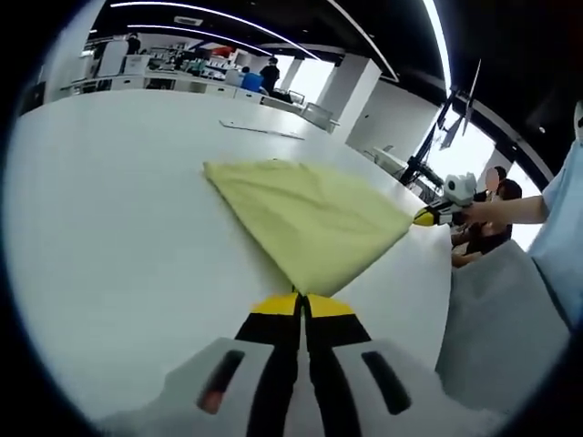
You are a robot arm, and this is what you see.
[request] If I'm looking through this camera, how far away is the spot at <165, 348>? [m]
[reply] Close to 0.067 m.
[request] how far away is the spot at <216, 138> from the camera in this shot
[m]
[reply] Close to 0.327 m.
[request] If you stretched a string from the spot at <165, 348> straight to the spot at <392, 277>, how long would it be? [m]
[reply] I get 0.240 m.
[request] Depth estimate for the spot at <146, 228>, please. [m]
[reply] I'd estimate 0.122 m.
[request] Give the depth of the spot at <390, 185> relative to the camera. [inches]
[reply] Depth: 25.4 in.
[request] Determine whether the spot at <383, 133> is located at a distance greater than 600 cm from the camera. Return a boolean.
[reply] false
